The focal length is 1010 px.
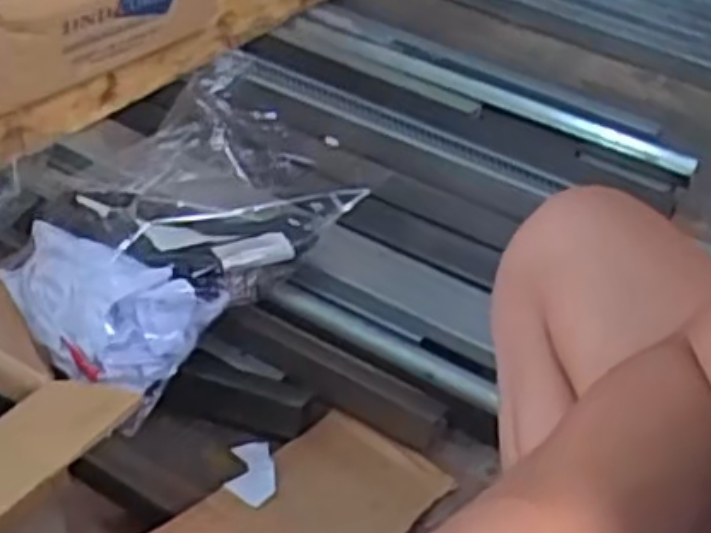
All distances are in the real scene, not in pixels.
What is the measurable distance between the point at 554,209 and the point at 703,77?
102.8cm

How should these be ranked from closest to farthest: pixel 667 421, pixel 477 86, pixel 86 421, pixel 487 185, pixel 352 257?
pixel 667 421 < pixel 86 421 < pixel 352 257 < pixel 487 185 < pixel 477 86

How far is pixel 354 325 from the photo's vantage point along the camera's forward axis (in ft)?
3.358

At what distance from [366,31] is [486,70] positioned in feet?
0.598

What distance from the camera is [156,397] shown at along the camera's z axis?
937 mm

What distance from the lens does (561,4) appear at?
1729mm

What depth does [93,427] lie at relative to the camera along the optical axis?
0.726 metres

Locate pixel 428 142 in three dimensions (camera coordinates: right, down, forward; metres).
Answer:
(0.090, -0.153, 1.252)

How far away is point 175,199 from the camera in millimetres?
1043

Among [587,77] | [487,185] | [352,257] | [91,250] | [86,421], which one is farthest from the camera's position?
[587,77]

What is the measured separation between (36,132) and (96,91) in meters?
0.086

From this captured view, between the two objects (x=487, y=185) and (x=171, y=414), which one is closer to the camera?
(x=171, y=414)

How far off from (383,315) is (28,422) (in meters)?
0.381

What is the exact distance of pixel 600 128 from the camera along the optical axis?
50.60 inches

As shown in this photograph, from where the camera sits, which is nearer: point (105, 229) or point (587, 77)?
point (105, 229)

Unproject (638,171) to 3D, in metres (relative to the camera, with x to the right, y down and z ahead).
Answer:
(0.356, -0.119, 1.270)

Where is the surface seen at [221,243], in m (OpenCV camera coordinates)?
(-0.133, -0.023, 1.004)

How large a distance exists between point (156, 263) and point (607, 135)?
2.067 ft

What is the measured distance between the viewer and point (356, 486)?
923mm

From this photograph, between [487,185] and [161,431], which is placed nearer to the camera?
[161,431]

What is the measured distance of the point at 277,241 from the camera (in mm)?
1008

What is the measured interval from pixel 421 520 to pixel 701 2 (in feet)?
3.877

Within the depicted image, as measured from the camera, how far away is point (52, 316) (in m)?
0.920
